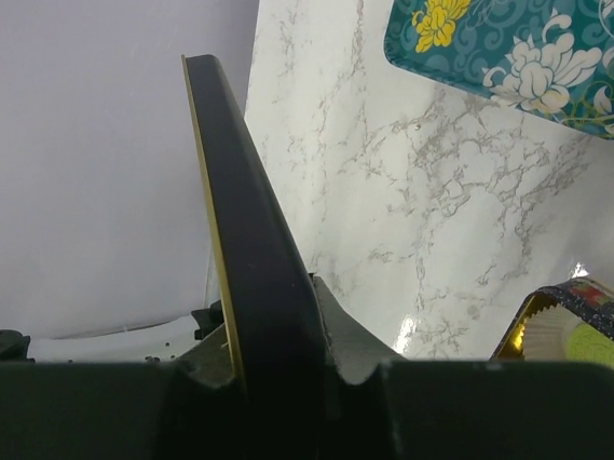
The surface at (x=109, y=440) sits 1.2 inches from the camera.
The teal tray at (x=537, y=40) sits 11.8 inches from the camera.
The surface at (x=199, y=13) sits 26.5 inches from the camera.
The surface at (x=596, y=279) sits 11.4 inches from the camera.
